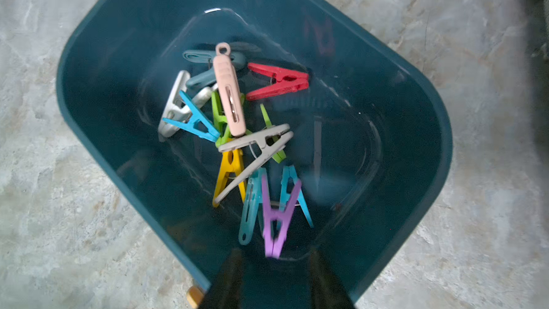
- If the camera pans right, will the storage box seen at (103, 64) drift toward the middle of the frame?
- No.
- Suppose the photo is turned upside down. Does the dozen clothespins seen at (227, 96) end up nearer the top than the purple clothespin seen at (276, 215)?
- No.
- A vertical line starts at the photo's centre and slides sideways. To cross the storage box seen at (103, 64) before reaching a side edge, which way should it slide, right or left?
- Left.
